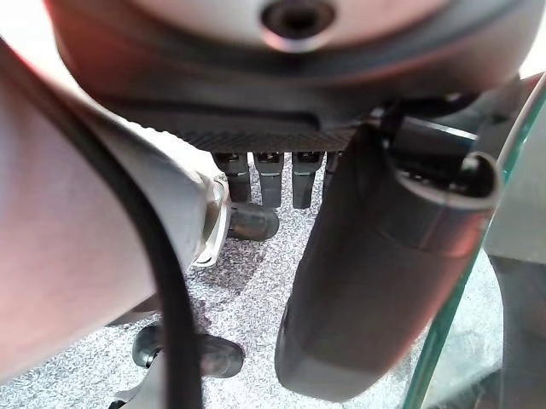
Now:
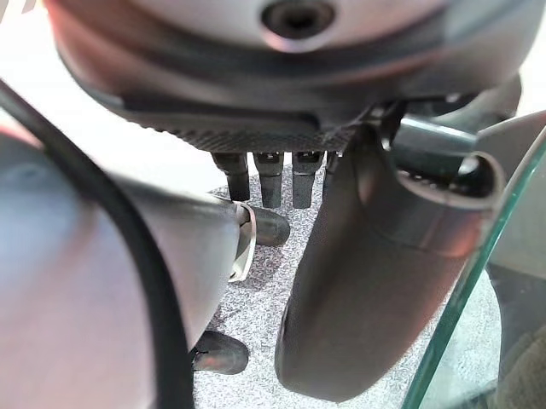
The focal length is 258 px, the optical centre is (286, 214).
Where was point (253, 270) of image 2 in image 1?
[243, 267]
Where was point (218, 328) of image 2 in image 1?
[210, 330]
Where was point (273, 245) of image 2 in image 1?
[262, 239]
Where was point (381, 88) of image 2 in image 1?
on the gripper
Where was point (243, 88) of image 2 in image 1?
on the gripper
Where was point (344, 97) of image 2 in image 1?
on the gripper
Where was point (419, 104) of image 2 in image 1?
on the gripper
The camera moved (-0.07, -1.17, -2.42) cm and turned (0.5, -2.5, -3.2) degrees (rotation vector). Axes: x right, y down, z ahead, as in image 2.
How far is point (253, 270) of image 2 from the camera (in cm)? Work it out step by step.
Match in image 1: (243, 267)
Lens distortion: small
Without the rotation = (243, 267) rotated by (-0.5, 2.5, 3.2) degrees = (251, 267)
Disparity in y = 267 - 270 = -3 px, too small to triangulate
Depth ≈ 56.4 cm
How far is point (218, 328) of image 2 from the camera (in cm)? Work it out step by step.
Match in image 1: (210, 330)
Lens distortion: small
Without the rotation = (210, 330) rotated by (-0.5, 2.5, 3.2) degrees = (215, 327)
Disparity in x = 215 - 218 = -3 px, too small to triangulate
Depth ≈ 55.7 cm
